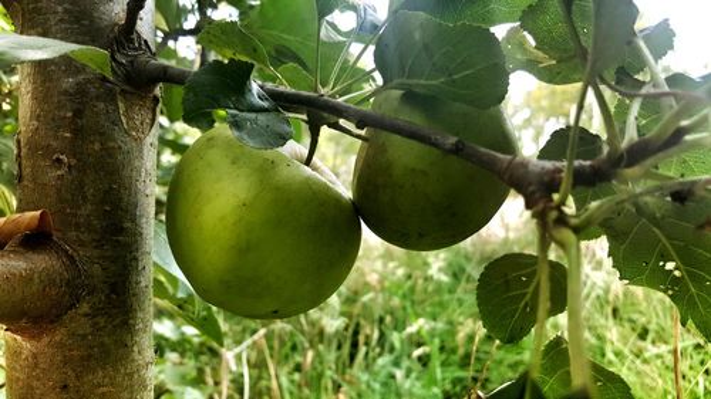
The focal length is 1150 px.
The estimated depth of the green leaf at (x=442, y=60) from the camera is 46 centimetres.
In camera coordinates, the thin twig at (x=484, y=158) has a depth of 41 centimetres.
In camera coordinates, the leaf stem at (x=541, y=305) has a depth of 38 centimetres.
